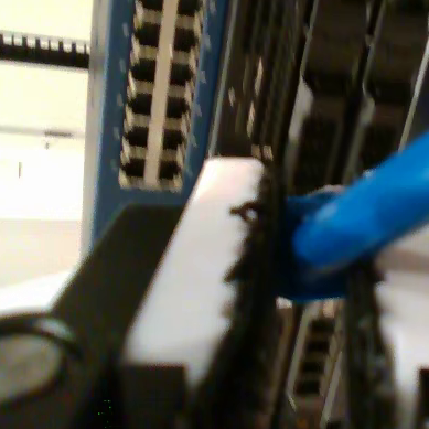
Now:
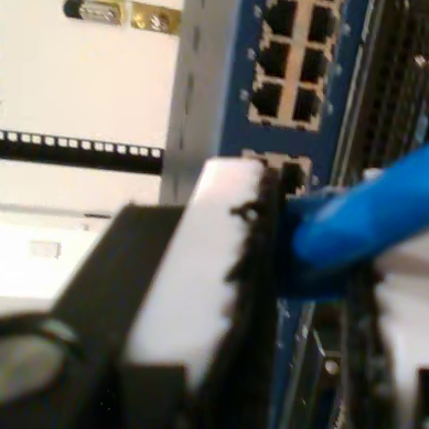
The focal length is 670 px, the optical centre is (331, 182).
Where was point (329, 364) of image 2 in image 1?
hidden
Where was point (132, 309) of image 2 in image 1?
on the gripper
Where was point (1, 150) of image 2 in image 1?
out of view
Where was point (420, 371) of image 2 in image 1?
on the gripper
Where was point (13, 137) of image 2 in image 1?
out of view
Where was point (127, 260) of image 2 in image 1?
on the gripper
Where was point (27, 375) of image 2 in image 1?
on the gripper
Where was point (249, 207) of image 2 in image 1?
on the gripper
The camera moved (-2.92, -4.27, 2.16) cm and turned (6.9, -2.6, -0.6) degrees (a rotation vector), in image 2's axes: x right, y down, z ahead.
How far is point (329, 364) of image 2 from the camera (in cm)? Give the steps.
Same point in image 1: hidden, so can't triangulate
Depth by eye ~ 23.8 cm
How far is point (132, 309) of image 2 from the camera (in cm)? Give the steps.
Same point in image 1: it moves with the camera, so can't triangulate
Depth by eye ~ 7.0 cm
